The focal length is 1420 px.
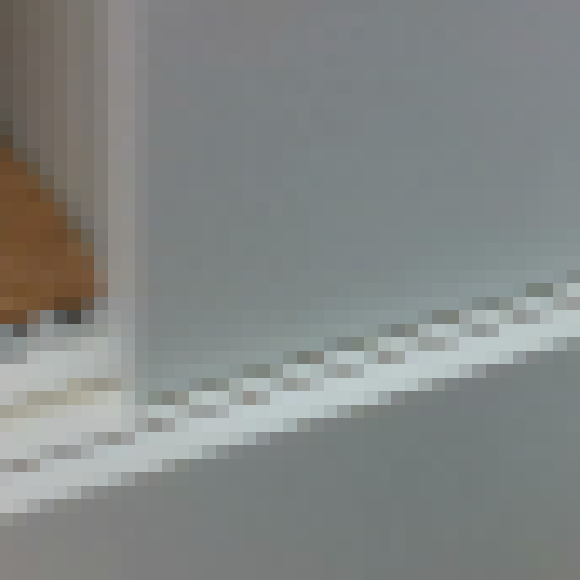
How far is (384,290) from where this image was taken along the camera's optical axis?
1.117 feet

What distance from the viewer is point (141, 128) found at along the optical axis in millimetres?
284

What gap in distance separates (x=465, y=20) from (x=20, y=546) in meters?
0.146

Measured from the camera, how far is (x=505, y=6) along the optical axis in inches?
12.05

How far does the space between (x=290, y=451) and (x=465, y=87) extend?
0.093 m

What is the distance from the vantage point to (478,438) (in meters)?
0.364

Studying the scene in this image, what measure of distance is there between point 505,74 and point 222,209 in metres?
0.071

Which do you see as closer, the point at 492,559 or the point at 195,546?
the point at 195,546

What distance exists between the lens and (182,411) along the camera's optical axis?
12.86 inches

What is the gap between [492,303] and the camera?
36.3cm

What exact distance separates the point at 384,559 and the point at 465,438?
40mm

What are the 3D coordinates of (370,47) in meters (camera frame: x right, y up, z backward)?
(0.017, 0.050, -0.296)

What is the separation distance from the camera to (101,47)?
29.6 centimetres

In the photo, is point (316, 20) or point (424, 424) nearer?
point (316, 20)

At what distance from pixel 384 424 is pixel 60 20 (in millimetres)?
120

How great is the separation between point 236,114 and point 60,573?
0.349 ft

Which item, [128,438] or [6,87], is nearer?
[128,438]

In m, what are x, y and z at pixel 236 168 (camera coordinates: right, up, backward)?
(-0.011, 0.025, -0.298)

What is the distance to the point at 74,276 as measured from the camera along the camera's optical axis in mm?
342

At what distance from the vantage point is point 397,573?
1.243ft

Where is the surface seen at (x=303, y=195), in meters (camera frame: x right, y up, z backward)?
(0.003, 0.020, -0.310)
